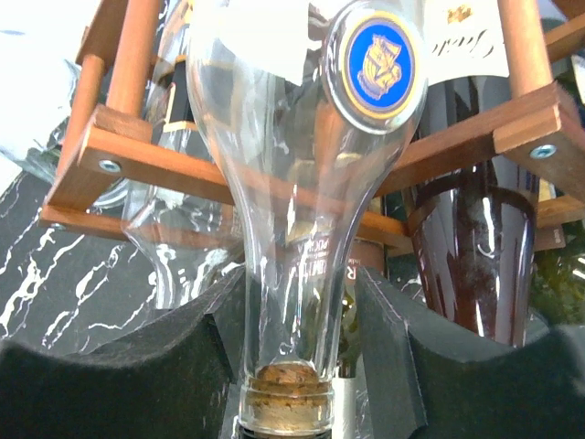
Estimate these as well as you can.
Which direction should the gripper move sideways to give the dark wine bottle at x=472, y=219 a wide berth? left
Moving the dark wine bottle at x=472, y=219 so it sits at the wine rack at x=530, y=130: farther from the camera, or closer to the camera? closer
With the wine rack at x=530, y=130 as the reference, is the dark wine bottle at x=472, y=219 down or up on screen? down
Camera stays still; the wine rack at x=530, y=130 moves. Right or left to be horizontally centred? left
